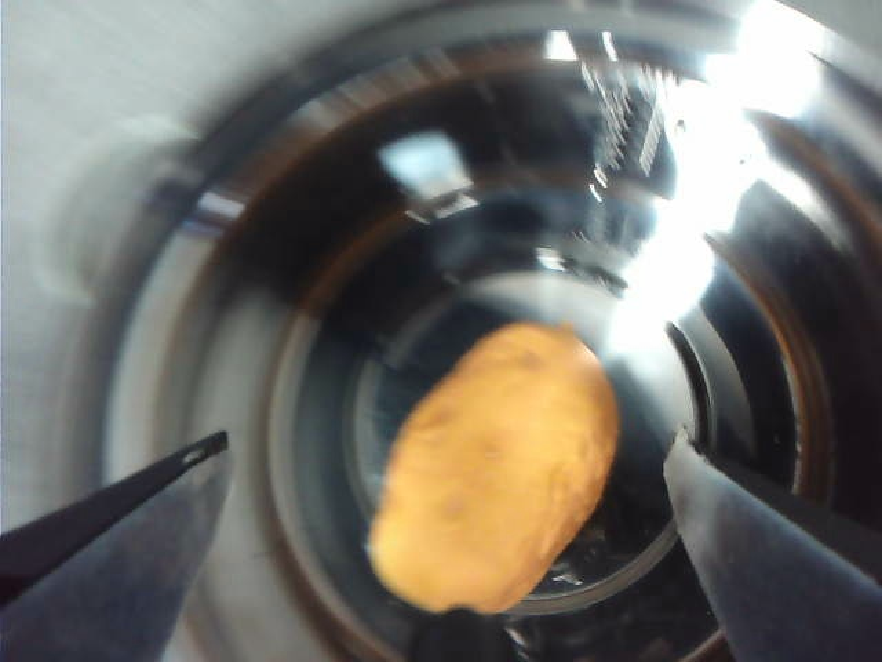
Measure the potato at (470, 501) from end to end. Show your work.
Real span ≈ 8.9 cm
Opposite edges: (398, 595), (587, 351)
Apparent span = sqrt((587 - 398)^2 + (595 - 351)^2) = 309 px
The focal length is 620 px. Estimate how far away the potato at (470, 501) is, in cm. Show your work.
Depth = focal length * real span / apparent span = 620 * 8.9 / 309 = 17.9 cm
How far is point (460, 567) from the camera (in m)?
0.168
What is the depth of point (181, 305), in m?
0.184
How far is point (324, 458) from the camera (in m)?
0.240
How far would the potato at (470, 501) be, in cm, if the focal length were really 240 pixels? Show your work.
Depth = focal length * real span / apparent span = 240 * 8.9 / 309 = 6.9 cm
